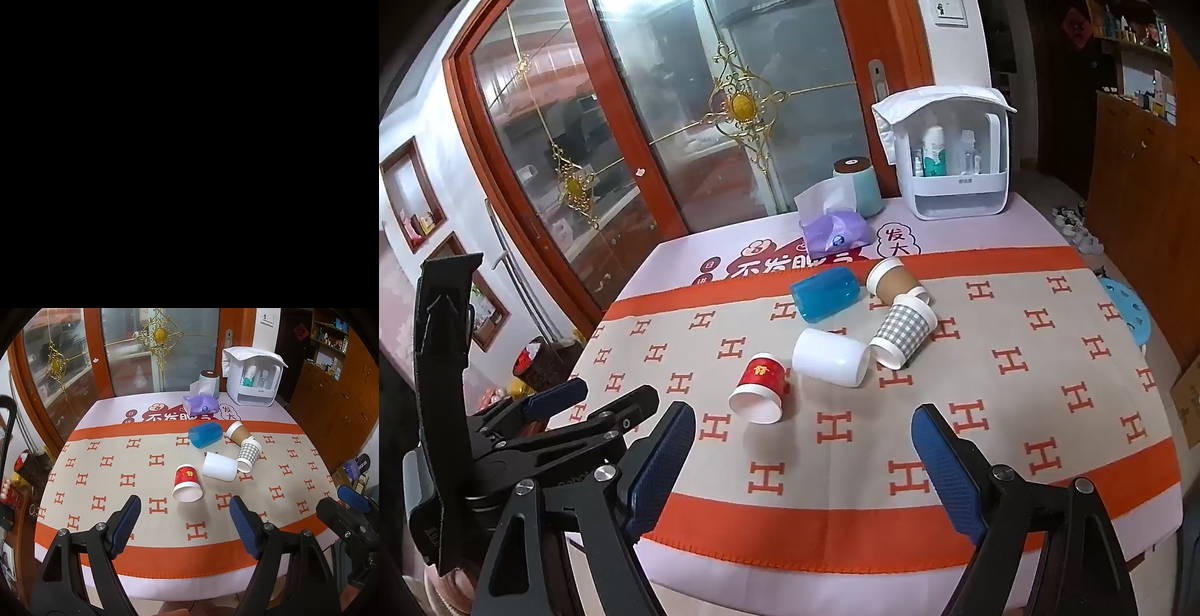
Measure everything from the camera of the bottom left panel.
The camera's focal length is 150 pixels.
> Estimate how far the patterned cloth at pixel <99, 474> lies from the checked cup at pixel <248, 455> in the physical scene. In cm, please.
Approx. 47.0 cm
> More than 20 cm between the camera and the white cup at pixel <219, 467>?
Yes
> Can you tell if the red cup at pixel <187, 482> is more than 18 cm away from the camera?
Yes
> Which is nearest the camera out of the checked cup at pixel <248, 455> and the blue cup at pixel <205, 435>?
The checked cup
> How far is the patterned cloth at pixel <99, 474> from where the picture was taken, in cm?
Approx. 41.2 cm
